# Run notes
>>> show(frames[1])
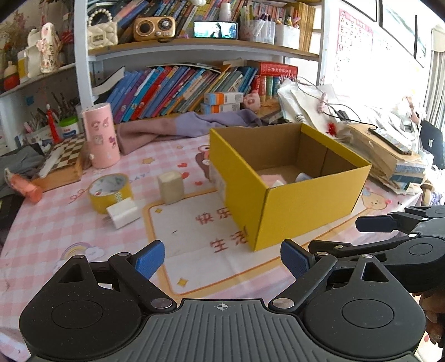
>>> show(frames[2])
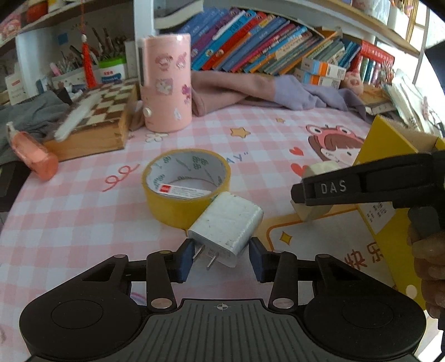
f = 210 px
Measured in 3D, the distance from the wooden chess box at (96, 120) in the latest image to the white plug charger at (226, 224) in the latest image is 27.7 centimeters.
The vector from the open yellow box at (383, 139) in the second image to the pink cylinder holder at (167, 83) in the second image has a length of 29.9 centimeters.
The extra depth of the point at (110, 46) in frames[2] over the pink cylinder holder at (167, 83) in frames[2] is 18.6 centimeters.
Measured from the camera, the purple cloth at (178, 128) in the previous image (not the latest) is 61.2 centimeters away.
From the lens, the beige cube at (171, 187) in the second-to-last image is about 36.5 centimeters away.
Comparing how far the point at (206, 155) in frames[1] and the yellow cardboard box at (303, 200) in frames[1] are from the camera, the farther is the point at (206, 155) in frames[1].
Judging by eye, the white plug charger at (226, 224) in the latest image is 13.8 centimeters from the camera.
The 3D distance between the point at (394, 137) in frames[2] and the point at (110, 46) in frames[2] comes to 72.7 centimeters.
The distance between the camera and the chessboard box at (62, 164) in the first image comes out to 41.2 centimeters.
